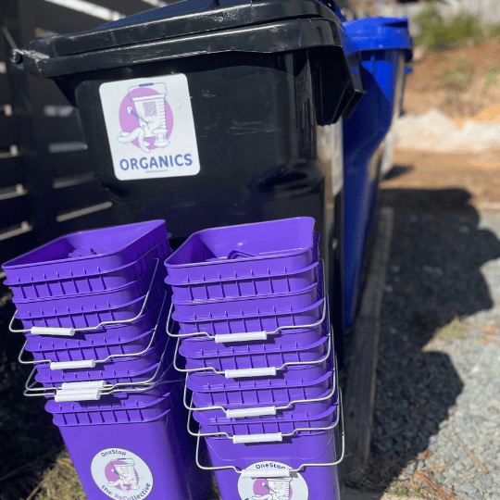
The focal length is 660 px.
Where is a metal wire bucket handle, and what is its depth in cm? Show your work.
Pixel: (249, 333)
Endpoints: (169, 335), (327, 309)
Size in pixels = √((327 − 169)² + (335 − 309)²) = 160 px
Real size ≈ 27.4 cm
Depth = focal length × real size / size in pixels = 660 × 27.4 / 160 = 113.0 cm
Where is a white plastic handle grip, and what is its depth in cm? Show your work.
Pixel: (240, 337)
Endpoints: (214, 338), (267, 335)
Size in pixels = √((267 − 214)² + (338 − 335)²) = 53 px
Real size ≈ 9.1 cm
Depth = focal length × real size / size in pixels = 660 × 9.1 / 53 = 113.3 cm
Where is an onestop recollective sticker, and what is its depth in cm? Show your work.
Pixel: (150, 127)
Endpoints: (132, 80), (168, 176)
Size in pixels = √((168 − 132)² + (176 − 80)²) = 103 px
Real size ≈ 21.3 cm
Depth = focal length × real size / size in pixels = 660 × 21.3 / 103 = 136.5 cm
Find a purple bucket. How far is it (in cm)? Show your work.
Pixel: (89, 279)
Endpoints: (13, 297), (168, 255)
Size in pixels = √((168 − 13)² + (297 − 255)²) = 161 px
Real size ≈ 28.6 cm
Depth = focal length × real size / size in pixels = 660 × 28.6 / 161 = 117.2 cm
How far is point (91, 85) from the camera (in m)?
1.392
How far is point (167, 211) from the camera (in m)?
1.473
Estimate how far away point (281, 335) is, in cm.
115.2
